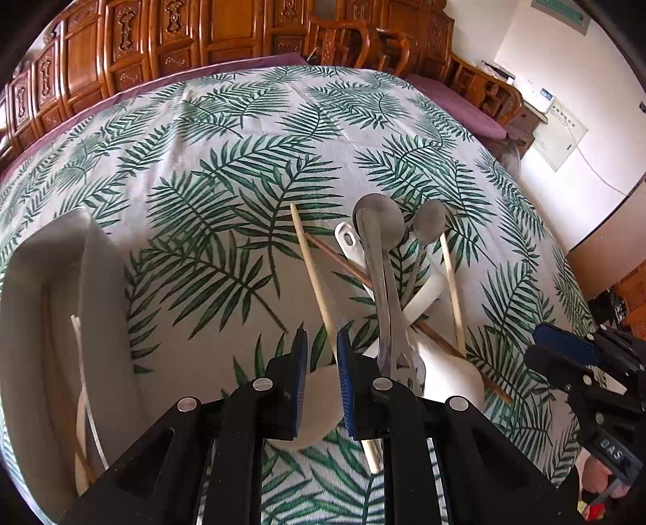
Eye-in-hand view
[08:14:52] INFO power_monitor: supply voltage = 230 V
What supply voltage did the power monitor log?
The power monitor logged a supply voltage of 230 V.
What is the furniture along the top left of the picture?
A carved wooden bench.
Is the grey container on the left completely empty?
No, utensils are in it.
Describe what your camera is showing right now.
A gripper reaches over a table with a leaf-patterned cloth, where a pile of spoons and other utensils lies beside a grey tray, with carved wooden seating behind.
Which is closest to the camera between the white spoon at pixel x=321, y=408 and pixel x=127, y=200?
Should be the white spoon at pixel x=321, y=408.
